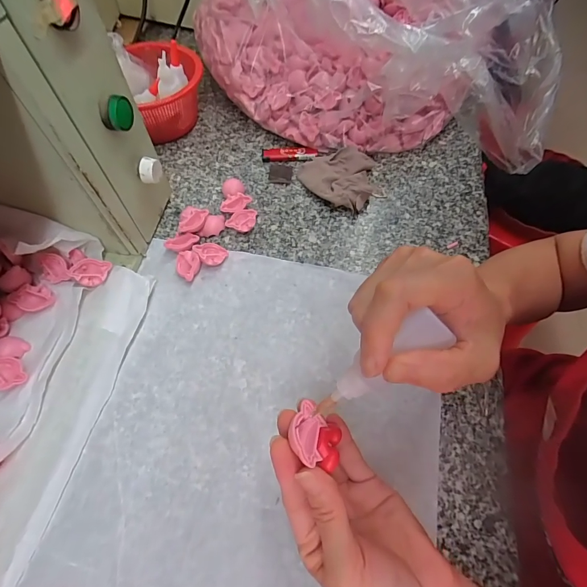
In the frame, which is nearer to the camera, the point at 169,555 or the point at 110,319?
the point at 169,555

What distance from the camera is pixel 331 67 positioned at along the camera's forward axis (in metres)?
0.47

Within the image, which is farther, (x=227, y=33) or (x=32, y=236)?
(x=227, y=33)

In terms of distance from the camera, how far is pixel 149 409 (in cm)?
32.5

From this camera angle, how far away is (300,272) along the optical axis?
15.64 inches

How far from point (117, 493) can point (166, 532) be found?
0.173ft

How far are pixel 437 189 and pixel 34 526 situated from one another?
532 mm

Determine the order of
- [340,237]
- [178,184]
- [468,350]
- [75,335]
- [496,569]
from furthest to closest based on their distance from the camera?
[178,184] > [340,237] > [75,335] > [496,569] > [468,350]

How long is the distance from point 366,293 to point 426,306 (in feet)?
0.12

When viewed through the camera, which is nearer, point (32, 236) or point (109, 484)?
point (109, 484)

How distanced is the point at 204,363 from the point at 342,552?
0.673ft

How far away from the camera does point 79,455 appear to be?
30.5 centimetres

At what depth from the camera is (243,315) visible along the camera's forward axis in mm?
369

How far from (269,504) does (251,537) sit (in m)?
0.03

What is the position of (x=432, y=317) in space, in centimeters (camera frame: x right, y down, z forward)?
(6.8, 1.1, 17.3)

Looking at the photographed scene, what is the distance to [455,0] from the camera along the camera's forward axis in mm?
501

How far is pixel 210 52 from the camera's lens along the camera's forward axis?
19.41 inches

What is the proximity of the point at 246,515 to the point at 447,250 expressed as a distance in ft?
1.11

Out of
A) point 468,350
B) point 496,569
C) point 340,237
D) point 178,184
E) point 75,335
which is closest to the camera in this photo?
point 468,350

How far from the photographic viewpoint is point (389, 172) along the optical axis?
475 mm

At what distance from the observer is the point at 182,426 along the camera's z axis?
0.32 metres

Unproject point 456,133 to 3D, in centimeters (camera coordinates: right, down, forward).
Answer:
(23.4, -23.0, 51.1)

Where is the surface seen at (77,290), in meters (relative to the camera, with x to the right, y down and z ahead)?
(-0.214, -0.003, 0.352)
